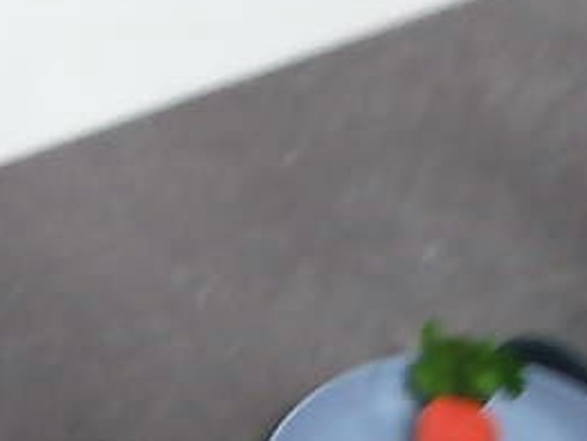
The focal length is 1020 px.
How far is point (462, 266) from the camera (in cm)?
68.6
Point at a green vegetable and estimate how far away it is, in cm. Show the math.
Pixel: (473, 370)
Opposite edges: (417, 360), (520, 393)
Size in the image = √((520 − 417)² + (393 − 360)²) = 108 px
Actual size ≈ 5.9 cm
Distance from the camera = focal length × actual size / size in the image = 1020 × 5.9 / 108 = 55.7 cm
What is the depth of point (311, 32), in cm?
88.9
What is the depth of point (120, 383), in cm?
62.5
